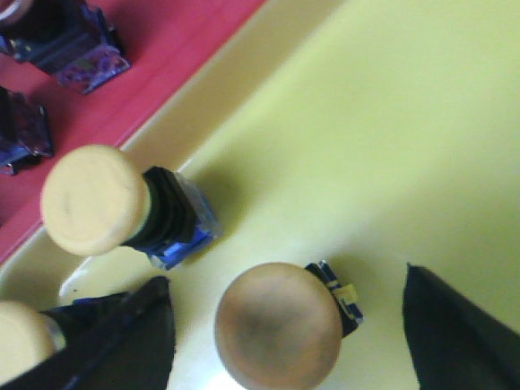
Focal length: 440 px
Prompt: In the wrist camera image, does the yellow tray at <380, 125> need to be moved right or left to be at the round yellow dome-capped button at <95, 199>?
[A] left
[B] right
Response: A

Prompt: If the yellow tray at <380, 125> were picked up and set down at the red tray at <173, 25>, which way would it have moved across the image: left or right?
[A] right
[B] left
Response: B

Prompt: Against the round yellow dome-capped button, is the red tray at <173, 25> farther from or nearer to the camera? Pick farther or closer.
[A] farther
[B] closer
Response: A

